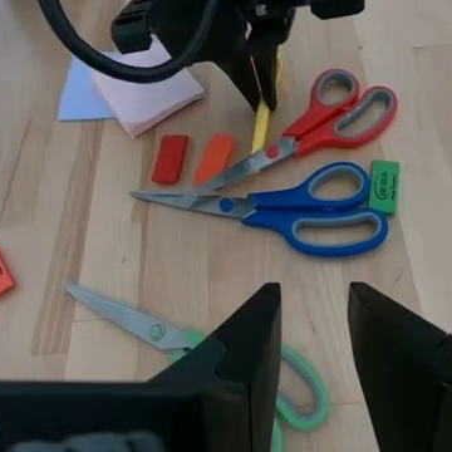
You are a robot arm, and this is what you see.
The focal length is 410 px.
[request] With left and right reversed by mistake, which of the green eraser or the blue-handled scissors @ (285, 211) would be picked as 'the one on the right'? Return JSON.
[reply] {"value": "the blue-handled scissors"}
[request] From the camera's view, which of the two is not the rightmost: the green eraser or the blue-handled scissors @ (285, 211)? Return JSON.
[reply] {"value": "the blue-handled scissors"}
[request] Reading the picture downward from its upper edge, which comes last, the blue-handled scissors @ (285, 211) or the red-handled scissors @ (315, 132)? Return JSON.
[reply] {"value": "the blue-handled scissors"}
